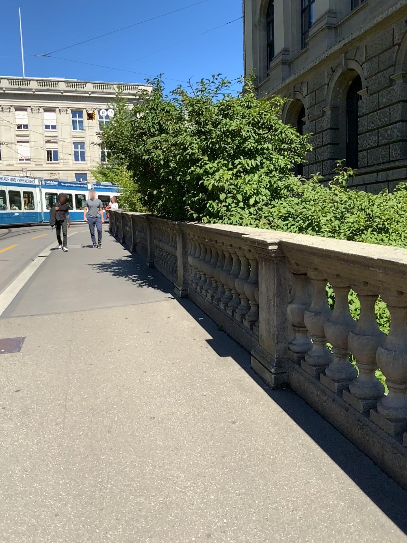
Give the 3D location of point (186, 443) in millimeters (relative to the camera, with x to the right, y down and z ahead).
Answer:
(-99, 966, 2521)

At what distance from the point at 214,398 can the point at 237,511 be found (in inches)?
44.0

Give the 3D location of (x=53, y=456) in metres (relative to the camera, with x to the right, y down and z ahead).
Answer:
(-0.83, 1.02, 2.47)

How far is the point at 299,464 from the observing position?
7.45ft

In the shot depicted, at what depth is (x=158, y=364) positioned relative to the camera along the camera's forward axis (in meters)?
3.74

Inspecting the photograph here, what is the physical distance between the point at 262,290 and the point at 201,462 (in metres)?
1.39

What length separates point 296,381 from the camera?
9.95 feet

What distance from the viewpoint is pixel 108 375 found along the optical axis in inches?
140

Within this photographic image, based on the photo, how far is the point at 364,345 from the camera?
2389 mm

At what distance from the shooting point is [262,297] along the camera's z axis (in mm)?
3354

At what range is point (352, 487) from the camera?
81.9 inches

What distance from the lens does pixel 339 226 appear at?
4.72 metres

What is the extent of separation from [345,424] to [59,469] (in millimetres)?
1543

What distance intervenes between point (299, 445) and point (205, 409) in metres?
0.70

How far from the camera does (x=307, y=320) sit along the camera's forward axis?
2.87 meters

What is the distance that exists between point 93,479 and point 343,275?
1.66 m

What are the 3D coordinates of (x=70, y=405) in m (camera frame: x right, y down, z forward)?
(-0.91, 0.92, 3.07)

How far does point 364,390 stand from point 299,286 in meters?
0.93
